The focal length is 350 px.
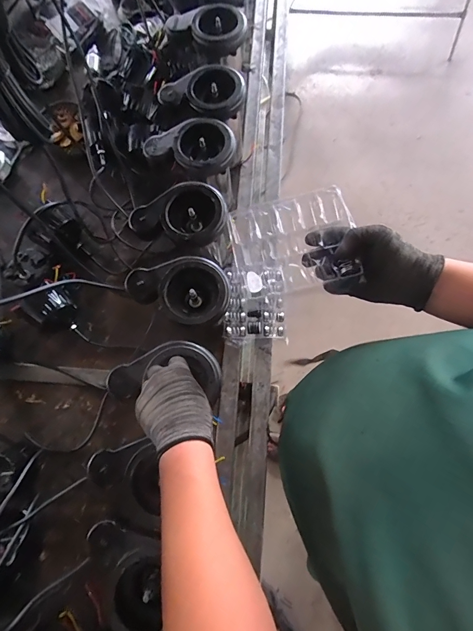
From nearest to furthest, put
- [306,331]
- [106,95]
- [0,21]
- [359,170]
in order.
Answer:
[0,21]
[106,95]
[306,331]
[359,170]

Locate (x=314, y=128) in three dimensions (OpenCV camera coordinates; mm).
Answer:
(410, -987, 1858)

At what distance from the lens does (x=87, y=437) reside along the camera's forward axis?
2.280ft

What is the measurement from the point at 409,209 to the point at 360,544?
1.814 m

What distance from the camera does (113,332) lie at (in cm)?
76.3

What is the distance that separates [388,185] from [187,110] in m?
1.396

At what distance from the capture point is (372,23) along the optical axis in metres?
2.061

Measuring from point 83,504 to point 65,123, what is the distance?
883 mm

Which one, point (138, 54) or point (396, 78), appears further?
point (396, 78)

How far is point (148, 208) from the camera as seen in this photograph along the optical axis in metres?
0.629

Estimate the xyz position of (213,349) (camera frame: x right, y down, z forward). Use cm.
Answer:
(-4.6, 7.0, 72.0)

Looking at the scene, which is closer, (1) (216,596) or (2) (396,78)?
(1) (216,596)

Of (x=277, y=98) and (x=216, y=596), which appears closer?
(x=216, y=596)

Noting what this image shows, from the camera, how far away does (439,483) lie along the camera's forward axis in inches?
9.52

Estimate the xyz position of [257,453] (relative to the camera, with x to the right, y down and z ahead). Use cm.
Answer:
(4.0, 26.5, 67.5)

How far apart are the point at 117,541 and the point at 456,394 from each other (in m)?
0.461

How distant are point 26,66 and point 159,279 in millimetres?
357

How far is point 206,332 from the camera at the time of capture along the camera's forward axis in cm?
71.9

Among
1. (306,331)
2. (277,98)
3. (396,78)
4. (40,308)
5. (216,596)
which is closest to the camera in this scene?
(216,596)

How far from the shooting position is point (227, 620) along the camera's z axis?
0.969ft

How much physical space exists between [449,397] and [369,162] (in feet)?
5.979

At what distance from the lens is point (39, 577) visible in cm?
62.1

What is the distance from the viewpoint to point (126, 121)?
829 mm
